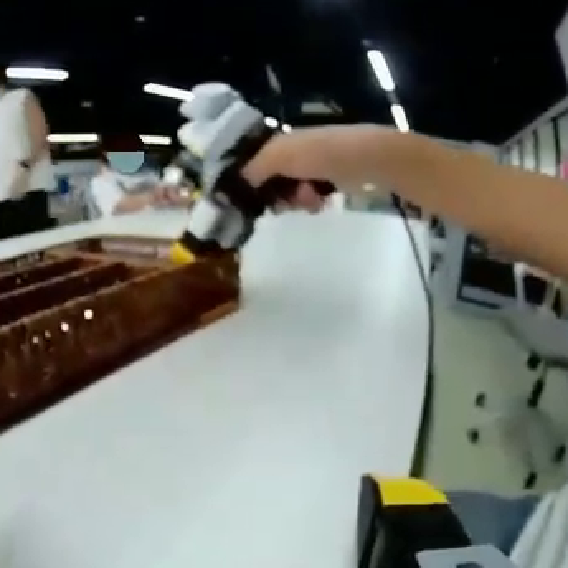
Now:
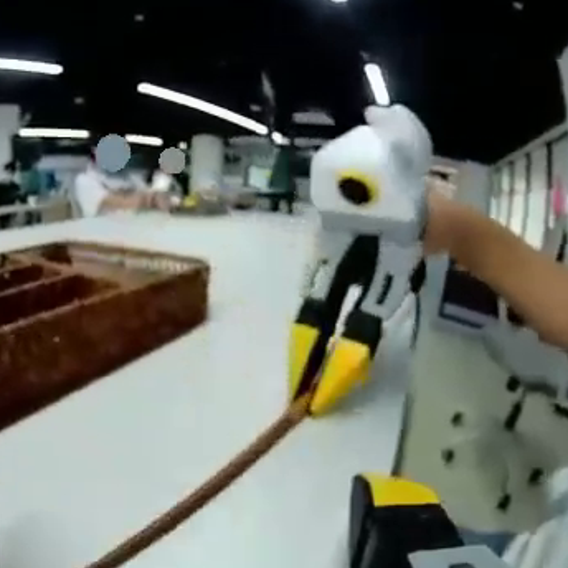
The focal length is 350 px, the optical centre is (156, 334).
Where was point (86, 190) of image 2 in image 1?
[103, 192]
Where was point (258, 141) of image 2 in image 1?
hidden
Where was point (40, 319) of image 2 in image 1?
[98, 295]
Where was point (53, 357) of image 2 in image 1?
[109, 333]
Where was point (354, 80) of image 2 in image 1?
[358, 68]
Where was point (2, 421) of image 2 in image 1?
[66, 391]
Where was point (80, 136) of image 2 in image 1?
[90, 140]
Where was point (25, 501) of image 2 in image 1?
[100, 453]
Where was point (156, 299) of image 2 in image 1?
[196, 279]
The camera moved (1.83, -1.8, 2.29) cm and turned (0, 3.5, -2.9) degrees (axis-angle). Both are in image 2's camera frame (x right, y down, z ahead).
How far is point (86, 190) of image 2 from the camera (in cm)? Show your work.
In image 1: (103, 192)
Lens distortion: too large to triangulate
Depth: about 154.0 cm
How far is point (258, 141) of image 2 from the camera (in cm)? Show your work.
In image 1: hidden, so can't triangulate
Depth: about 435.6 cm
